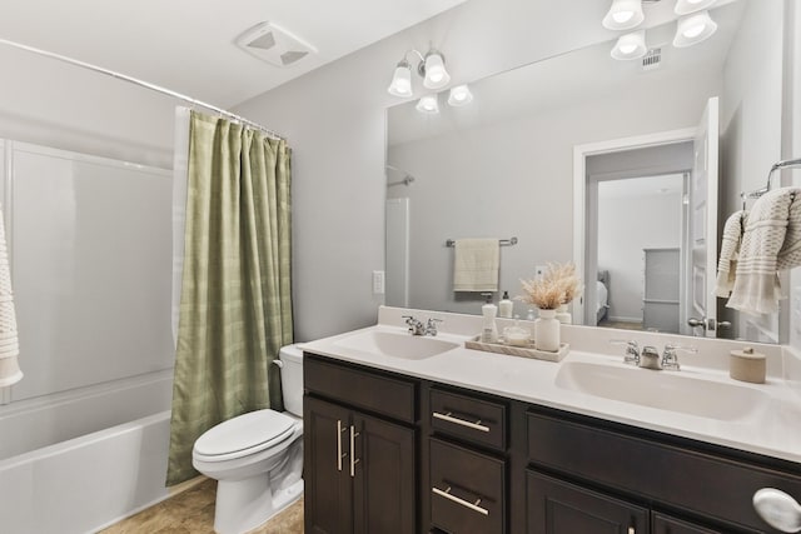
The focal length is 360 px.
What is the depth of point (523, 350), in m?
1.346
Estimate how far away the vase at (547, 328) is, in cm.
131.1
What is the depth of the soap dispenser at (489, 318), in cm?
148.2
